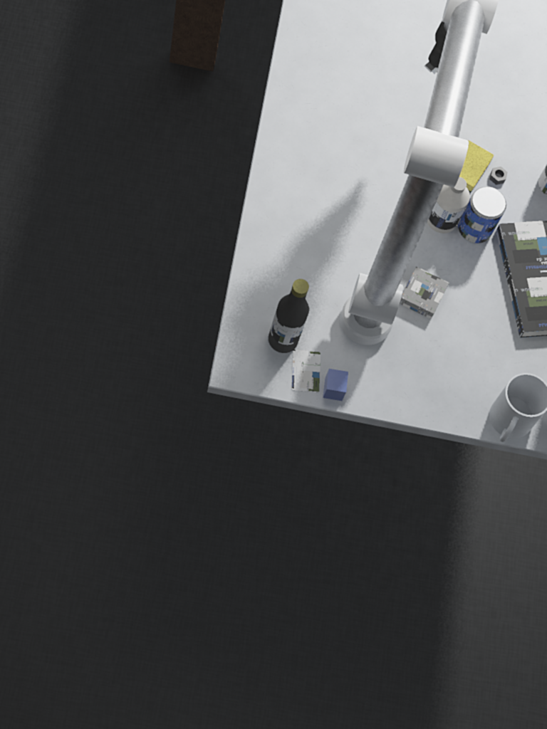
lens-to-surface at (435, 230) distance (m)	2.96
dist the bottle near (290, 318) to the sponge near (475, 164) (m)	0.61
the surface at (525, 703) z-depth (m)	3.54
